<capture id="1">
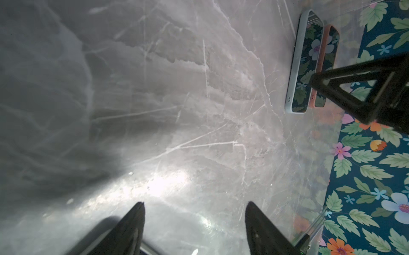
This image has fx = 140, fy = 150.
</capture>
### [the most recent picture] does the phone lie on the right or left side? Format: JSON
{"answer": "right"}

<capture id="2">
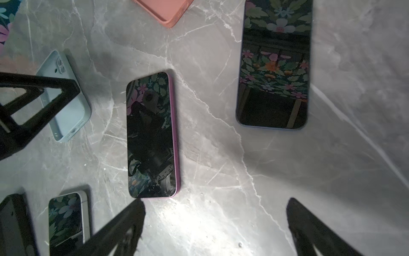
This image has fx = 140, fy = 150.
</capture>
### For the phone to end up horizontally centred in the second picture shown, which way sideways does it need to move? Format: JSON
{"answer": "left"}

